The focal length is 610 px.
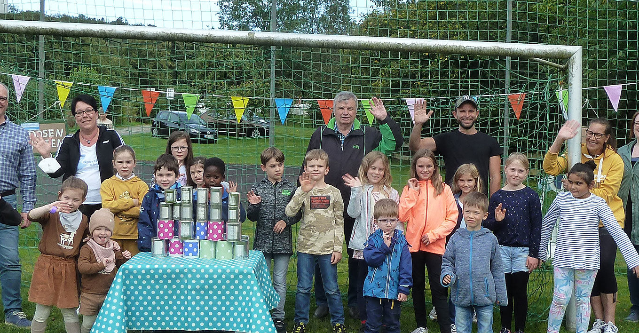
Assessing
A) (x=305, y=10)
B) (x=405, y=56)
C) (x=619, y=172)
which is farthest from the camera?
(x=405, y=56)

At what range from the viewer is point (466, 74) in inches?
391

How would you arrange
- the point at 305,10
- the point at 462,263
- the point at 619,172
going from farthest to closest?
the point at 305,10
the point at 619,172
the point at 462,263

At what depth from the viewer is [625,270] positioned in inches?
265

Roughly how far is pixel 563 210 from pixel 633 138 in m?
1.34

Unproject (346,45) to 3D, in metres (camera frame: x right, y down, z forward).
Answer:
(0.21, -0.95, 4.74)

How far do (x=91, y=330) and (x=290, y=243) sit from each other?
145 cm

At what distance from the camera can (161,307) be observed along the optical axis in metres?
3.88

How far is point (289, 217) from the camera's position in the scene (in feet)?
14.6

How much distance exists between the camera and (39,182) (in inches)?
365

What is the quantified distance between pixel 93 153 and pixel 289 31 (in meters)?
2.83

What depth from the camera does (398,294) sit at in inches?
160

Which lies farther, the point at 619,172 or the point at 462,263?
the point at 619,172

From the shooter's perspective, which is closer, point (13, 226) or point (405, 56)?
point (13, 226)

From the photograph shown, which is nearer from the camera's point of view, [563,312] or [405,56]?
[563,312]

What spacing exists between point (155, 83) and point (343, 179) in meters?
4.08

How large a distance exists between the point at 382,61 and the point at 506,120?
3362mm

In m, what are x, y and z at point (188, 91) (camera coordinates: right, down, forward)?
(-1.74, -1.01, 8.13)

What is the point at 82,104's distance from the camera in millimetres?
4644

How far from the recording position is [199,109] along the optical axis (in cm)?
703

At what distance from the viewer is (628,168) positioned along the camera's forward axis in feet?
15.8

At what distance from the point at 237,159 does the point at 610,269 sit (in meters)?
5.62

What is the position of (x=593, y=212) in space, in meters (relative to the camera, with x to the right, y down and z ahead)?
(1.93, 0.32, 4.22)
